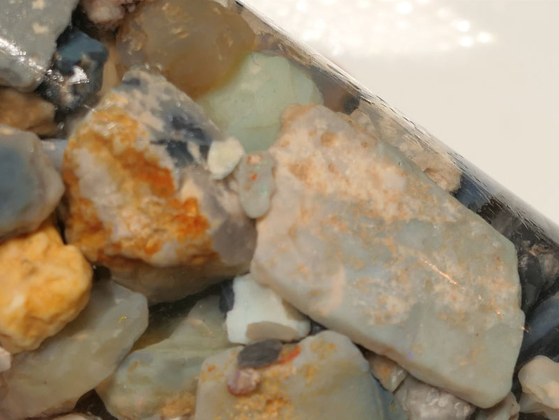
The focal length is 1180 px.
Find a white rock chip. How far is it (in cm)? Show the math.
Pixel: (388, 258)
Edges: (272, 146), (510, 375)
Apparent span = √((510 - 272)² + (375 - 146)²) = 330 px
Actual span ≈ 4.7 cm
Distance = focal length · actual span / apparent span = 1180 · 4.7 / 330 = 16.8 cm
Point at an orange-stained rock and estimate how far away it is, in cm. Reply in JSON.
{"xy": [27, 287], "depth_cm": 16.0}
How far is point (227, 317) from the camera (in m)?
0.17
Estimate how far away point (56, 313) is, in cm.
16.2
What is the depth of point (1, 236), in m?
0.16
